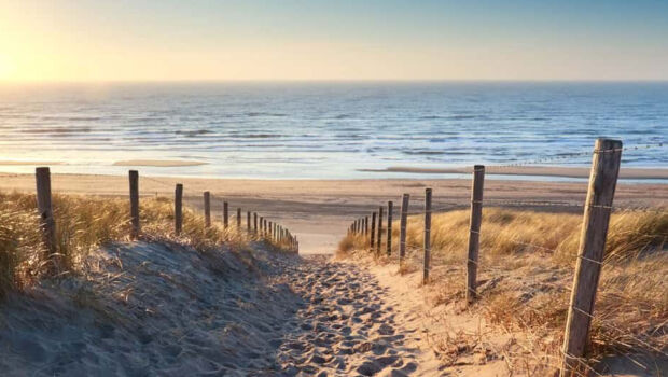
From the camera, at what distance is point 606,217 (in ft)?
13.8

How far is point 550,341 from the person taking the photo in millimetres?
4809

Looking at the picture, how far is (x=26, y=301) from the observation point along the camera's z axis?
4.71 metres

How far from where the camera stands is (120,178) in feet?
112

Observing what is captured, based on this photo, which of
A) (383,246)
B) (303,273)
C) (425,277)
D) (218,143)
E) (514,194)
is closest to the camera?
(425,277)

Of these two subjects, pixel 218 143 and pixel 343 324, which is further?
pixel 218 143

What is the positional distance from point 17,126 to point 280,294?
75.7 meters

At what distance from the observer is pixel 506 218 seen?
54.1ft

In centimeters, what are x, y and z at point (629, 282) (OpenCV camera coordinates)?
(307, 98, 565)

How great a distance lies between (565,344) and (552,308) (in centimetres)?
100

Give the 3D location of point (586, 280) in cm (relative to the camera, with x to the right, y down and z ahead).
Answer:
(200, 73, 430)

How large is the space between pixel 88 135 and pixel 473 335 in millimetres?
62573

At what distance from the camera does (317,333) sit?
6809 mm

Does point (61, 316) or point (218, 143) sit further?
point (218, 143)

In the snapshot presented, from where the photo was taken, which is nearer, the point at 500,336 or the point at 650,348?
the point at 650,348

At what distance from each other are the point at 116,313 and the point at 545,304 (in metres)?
4.29

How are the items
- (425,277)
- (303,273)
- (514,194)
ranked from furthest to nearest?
(514,194) → (303,273) → (425,277)

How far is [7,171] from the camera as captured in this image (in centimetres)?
3628

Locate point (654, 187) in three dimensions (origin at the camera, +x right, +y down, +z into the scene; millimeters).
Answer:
(17705, -30, 30078)

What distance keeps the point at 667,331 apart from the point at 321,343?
353 cm

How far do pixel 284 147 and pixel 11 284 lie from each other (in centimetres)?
4713

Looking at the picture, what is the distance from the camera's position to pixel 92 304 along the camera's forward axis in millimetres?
5109

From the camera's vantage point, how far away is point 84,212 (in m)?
8.77
